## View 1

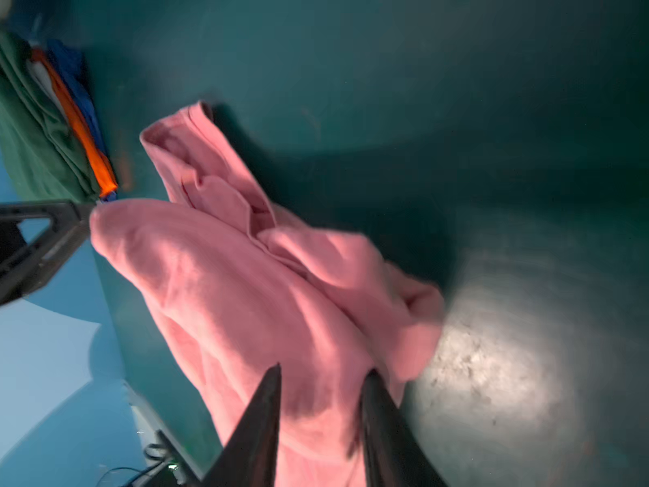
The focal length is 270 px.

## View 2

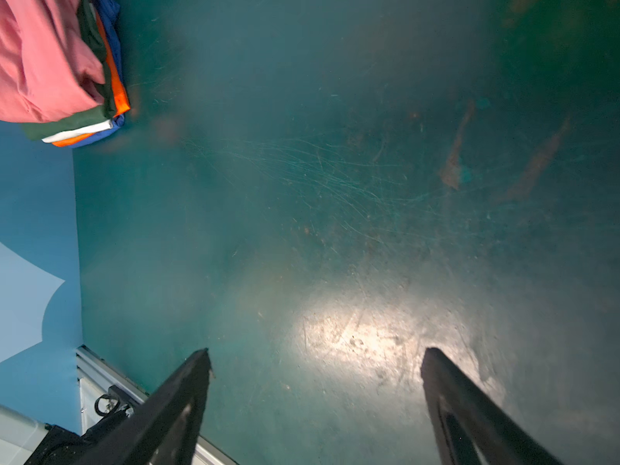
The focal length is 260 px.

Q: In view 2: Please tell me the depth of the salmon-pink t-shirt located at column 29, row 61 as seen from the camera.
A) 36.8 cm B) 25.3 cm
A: A
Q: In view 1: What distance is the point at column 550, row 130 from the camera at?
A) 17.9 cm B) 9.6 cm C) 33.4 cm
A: B
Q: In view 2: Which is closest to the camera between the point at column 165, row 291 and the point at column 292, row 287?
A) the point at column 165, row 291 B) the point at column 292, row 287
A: B
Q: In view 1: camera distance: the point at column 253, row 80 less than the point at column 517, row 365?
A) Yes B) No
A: B
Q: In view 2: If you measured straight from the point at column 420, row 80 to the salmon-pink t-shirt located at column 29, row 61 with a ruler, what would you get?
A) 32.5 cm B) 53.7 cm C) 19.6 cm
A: B
